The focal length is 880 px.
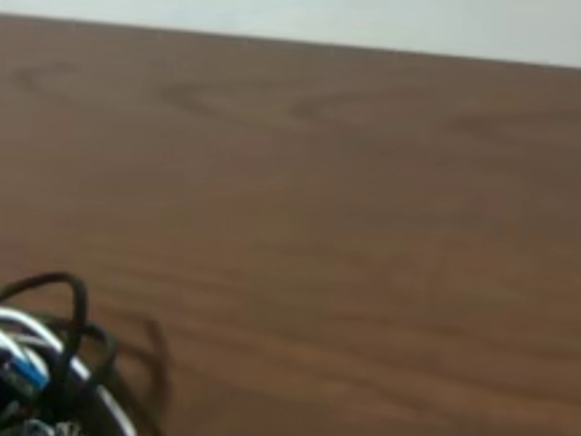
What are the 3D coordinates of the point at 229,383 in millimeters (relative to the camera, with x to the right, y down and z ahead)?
(-21, 64, 355)

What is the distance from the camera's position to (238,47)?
2.127 ft

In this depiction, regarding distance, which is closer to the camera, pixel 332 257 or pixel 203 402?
pixel 203 402

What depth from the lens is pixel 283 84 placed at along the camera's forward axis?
58.8 centimetres

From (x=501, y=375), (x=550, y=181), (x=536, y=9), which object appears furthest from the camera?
(x=536, y=9)

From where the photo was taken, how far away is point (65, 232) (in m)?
0.460

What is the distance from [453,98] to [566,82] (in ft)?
0.263

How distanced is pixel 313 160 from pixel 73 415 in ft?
0.715

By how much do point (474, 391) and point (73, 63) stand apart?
417 mm

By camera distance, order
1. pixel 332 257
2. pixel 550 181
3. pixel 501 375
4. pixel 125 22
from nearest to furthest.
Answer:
1. pixel 501 375
2. pixel 332 257
3. pixel 550 181
4. pixel 125 22

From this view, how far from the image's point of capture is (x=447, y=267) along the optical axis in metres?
0.399

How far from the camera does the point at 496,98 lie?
21.32 inches

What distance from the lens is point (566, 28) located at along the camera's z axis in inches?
21.87

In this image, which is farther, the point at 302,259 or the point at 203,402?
the point at 302,259

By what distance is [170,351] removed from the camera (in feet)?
1.231

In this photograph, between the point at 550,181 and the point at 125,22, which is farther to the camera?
the point at 125,22

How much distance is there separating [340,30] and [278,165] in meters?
0.170

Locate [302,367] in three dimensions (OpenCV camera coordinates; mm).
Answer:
(6, 59, 356)

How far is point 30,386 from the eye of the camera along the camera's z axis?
1.073ft

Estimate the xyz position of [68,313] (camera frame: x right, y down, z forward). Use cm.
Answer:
(-9.1, 4.0, 40.4)

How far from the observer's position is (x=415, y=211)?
442 mm

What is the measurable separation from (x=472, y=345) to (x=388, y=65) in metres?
0.294

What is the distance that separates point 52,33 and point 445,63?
293 mm
